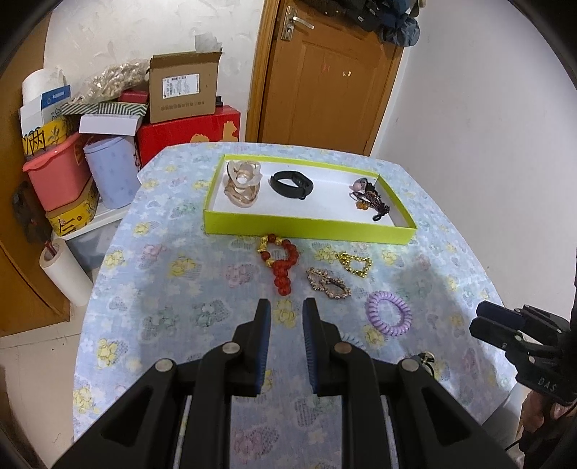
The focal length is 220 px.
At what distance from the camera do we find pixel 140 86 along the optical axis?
462 mm

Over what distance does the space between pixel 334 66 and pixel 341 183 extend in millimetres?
912

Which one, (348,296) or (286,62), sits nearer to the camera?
(348,296)

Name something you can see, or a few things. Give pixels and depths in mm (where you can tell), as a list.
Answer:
- desk [173,289]: 191 mm
- green tray [310,226]: 250 mm
- red bead bracelet [283,265]

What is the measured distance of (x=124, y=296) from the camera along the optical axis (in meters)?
0.172

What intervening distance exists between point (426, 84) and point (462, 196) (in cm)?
72.4

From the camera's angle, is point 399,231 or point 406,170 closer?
point 399,231

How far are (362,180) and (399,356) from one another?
0.965 feet

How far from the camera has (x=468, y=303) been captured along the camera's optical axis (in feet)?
0.763

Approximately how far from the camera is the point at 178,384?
0.062 metres

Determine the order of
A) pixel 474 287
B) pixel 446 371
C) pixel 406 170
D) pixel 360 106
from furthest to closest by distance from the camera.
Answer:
1. pixel 406 170
2. pixel 360 106
3. pixel 474 287
4. pixel 446 371

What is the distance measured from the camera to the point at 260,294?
0.205 m

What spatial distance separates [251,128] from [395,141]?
0.987 metres

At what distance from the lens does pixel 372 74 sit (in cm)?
92.0

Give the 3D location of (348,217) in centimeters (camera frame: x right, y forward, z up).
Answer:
(9.0, 30.8, 4.3)

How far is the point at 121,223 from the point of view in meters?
0.233

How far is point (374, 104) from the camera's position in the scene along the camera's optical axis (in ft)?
3.600

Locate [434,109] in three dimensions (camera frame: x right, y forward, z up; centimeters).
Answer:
(88.2, 90.4, 81.8)
